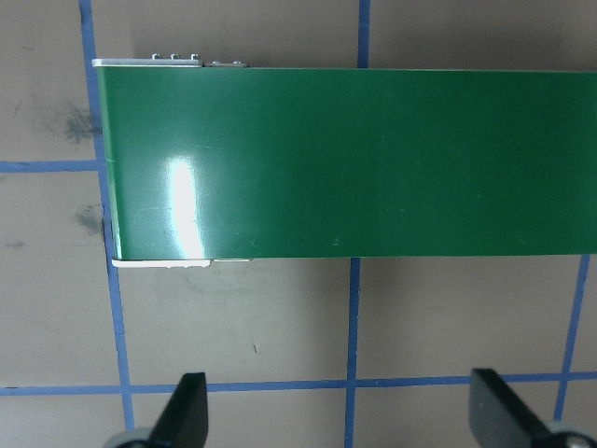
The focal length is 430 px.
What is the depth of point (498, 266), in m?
0.45
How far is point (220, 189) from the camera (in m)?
0.34
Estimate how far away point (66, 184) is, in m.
0.40
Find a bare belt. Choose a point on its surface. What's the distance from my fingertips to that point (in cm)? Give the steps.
Where the fingertips would meet: at (334, 380), depth ≈ 16.0 cm
Bare belt: at (354, 159), depth ≈ 34.4 cm
Forward = object depth - fingertip depth = 34.4 - 16.0 = 18.4 cm
Right of the fingertips ≈ 3.0 cm
Down from the fingertips ≈ -11.0 cm
Total distance = sqrt(forward^2 + right^2 + down^2) = sqrt(18.4^2 + 3.0^2 + (-11.0)^2) = 21.6 cm
